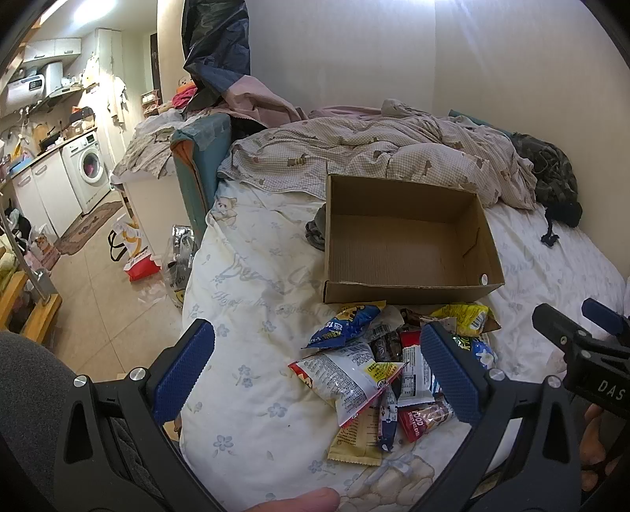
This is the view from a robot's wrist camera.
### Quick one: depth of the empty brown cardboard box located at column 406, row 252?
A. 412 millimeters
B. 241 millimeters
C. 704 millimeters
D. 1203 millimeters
A

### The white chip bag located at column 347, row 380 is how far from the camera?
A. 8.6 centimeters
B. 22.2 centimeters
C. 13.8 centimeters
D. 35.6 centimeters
B

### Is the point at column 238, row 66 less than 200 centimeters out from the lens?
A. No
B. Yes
B

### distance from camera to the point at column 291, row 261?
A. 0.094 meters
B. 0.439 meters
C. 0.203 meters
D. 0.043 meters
B

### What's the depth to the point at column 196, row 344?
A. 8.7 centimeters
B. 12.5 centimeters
A

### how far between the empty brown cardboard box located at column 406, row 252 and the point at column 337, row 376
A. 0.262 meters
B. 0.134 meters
A

